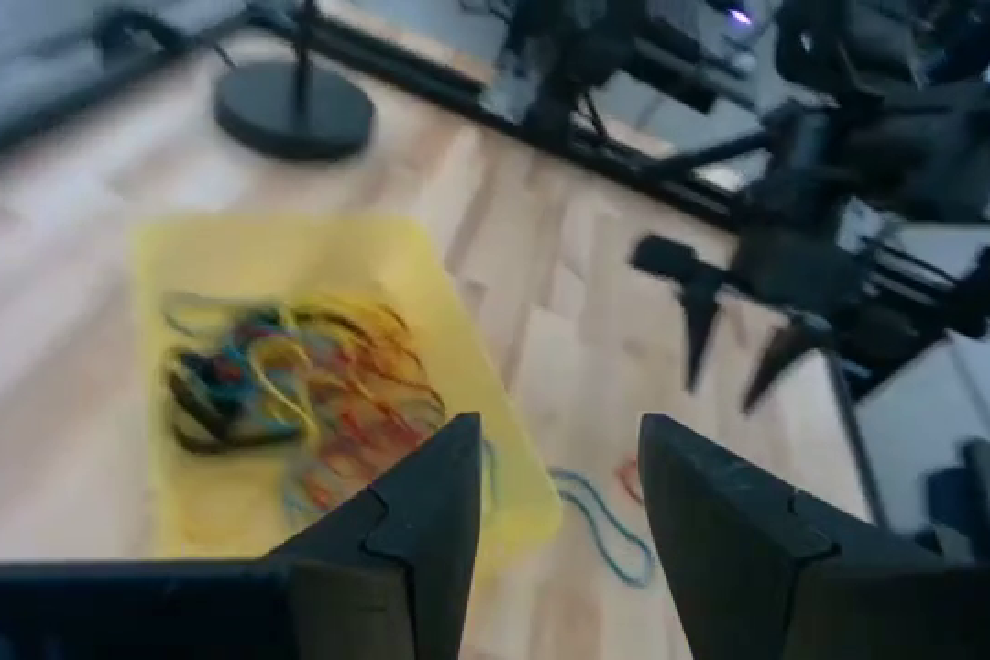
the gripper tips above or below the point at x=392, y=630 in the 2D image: Above.
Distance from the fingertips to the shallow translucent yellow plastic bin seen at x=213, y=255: 37 cm.
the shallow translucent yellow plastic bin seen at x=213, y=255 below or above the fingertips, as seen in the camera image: Above.
